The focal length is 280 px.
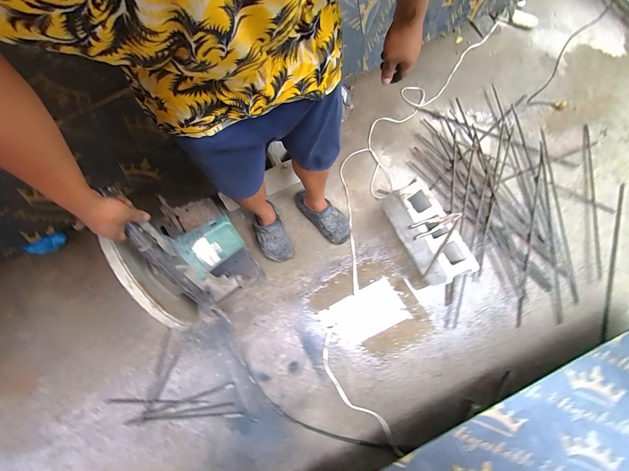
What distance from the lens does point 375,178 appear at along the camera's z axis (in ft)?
4.158

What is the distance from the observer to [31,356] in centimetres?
103.4

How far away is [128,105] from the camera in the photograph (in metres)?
0.963

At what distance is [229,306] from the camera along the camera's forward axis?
1089 millimetres

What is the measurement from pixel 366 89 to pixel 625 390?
4.869 ft

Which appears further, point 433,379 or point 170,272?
point 433,379

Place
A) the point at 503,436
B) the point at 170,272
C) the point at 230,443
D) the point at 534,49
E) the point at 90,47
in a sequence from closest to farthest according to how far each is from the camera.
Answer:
the point at 90,47
the point at 170,272
the point at 503,436
the point at 230,443
the point at 534,49

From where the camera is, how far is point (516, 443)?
30.47 inches

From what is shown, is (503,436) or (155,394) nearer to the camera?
(503,436)

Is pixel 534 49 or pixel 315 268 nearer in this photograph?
pixel 315 268

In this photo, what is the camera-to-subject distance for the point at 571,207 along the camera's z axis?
4.024ft

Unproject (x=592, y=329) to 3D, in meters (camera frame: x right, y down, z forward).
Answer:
(1.112, 0.377, 1.113)

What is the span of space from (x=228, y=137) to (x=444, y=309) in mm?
1019

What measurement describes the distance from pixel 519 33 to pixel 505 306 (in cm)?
157.5

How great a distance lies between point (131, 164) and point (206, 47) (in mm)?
965

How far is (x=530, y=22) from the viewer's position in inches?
63.22

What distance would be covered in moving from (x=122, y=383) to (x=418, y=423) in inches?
42.76

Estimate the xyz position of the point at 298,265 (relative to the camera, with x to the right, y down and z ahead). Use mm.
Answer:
(-67, 124, 1148)

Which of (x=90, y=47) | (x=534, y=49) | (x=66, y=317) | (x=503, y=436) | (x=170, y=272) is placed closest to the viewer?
(x=90, y=47)

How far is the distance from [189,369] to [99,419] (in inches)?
13.47

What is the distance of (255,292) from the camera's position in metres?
1.117

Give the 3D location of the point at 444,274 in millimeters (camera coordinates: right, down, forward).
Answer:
(453, 136, 971)

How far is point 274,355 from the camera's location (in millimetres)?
1065
